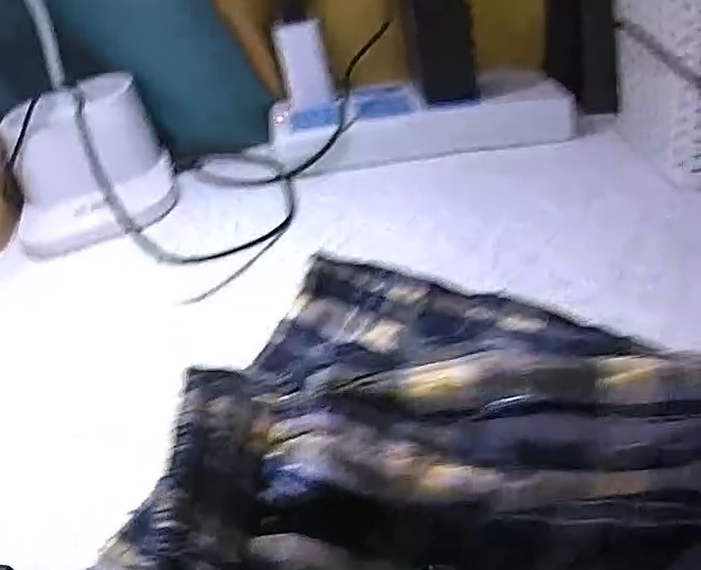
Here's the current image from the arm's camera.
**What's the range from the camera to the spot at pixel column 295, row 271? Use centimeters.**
32.2 centimeters

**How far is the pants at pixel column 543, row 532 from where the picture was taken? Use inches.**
5.6 inches

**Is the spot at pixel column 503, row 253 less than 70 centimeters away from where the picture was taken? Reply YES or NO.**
YES

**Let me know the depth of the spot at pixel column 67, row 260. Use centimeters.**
36.3 centimeters

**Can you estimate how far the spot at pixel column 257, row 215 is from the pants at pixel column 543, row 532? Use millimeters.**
267 millimeters

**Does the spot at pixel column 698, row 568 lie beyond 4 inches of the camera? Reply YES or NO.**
YES

